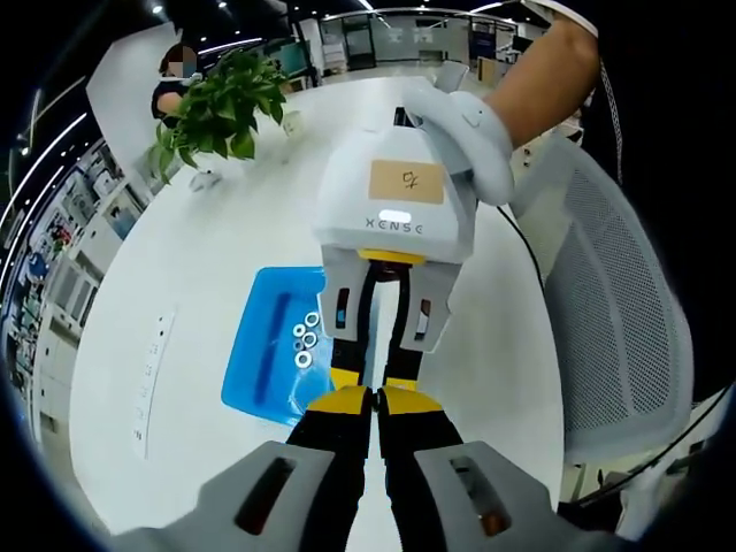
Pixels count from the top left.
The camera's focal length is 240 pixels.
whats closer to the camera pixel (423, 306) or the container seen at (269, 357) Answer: Pixel (423, 306).
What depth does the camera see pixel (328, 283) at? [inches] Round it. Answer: Approximately 6 inches.
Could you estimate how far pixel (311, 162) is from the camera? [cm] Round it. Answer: Approximately 52 centimeters.
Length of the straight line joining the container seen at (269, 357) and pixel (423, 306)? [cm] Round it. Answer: Approximately 21 centimeters.
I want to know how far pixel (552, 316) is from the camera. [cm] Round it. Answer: Approximately 29 centimeters.
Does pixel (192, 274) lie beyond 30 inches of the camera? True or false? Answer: False.
